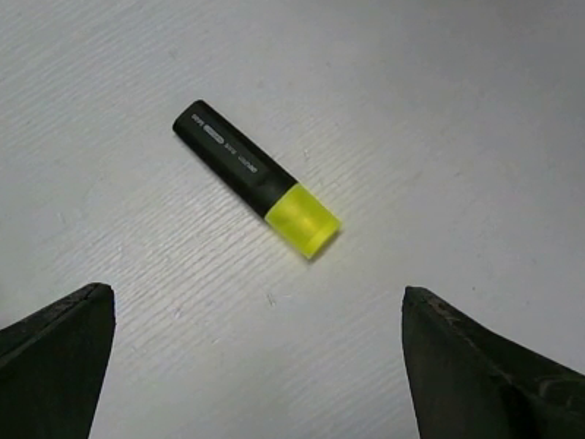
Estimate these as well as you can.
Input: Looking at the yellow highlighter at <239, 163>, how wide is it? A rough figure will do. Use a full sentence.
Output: The yellow highlighter at <239, 163> measures 3 cm across.
